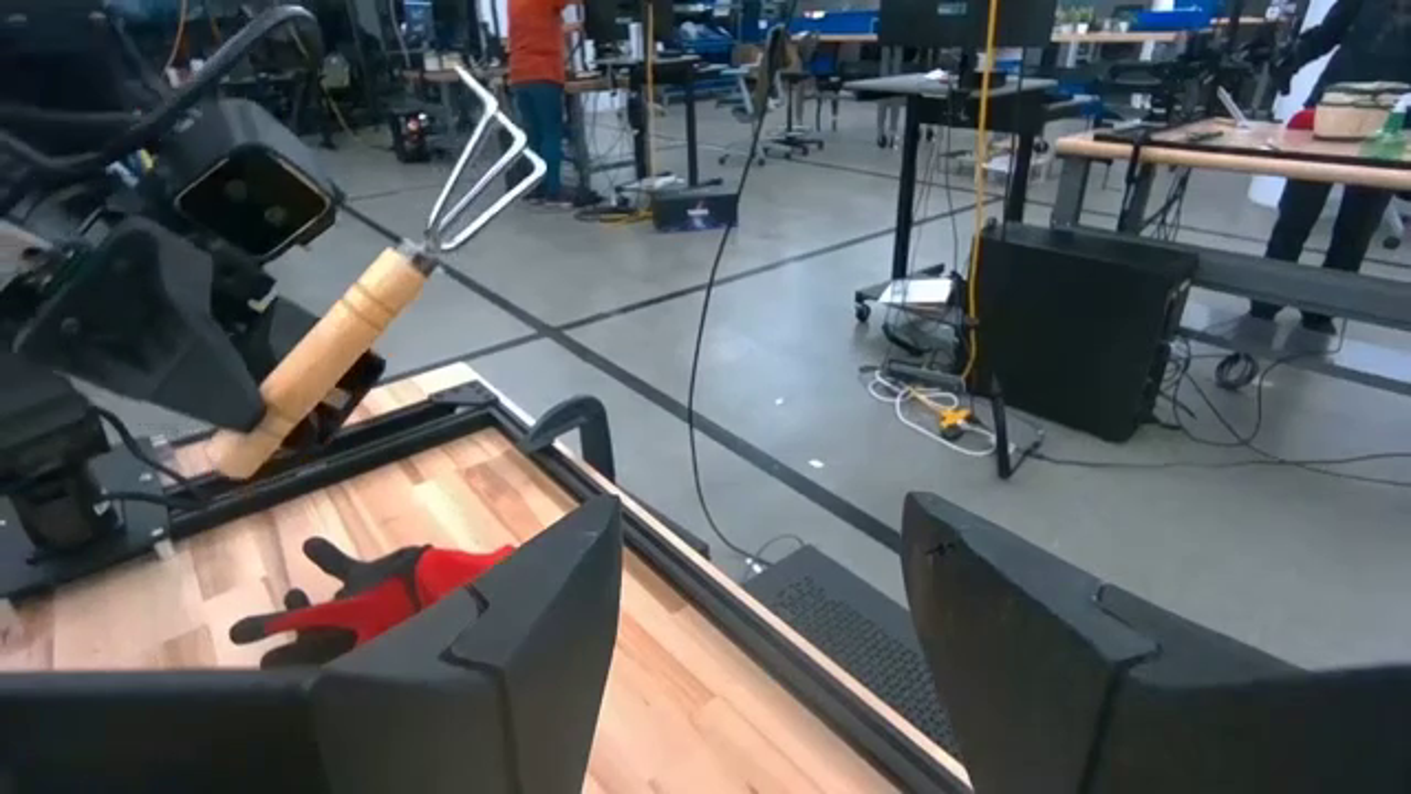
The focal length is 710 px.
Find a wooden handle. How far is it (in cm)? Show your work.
Pixel: (325, 353)
Opposite edges: (218, 470), (414, 258)
Size in the image = √((414 − 218)² + (470 − 258)²) = 289 px
Actual size ≈ 9.5 cm
Depth = focal length × actual size / size in the image = 710 × 9.5 / 289 = 23.3 cm
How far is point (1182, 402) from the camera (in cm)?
249.6
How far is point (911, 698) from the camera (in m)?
0.66
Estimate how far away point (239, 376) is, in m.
0.23
